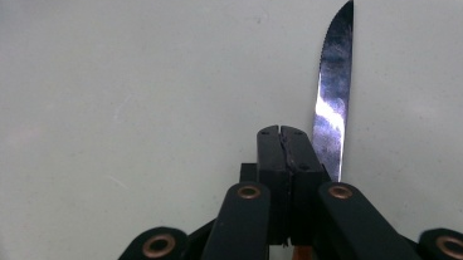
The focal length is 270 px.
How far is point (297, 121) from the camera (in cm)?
12.8
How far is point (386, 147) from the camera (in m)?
0.12
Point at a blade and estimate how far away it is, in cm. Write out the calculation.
Location: (335, 94)
Edge pixels: (318, 87), (349, 91)
Apparent span = sqrt((349 - 318)**2 + (91 - 87)**2) = 31 px
Physical span ~ 1.5 cm
Distance = focal length * physical span / apparent span = 270 * 1.5 / 31 = 13.1 cm
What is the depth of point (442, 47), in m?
0.13
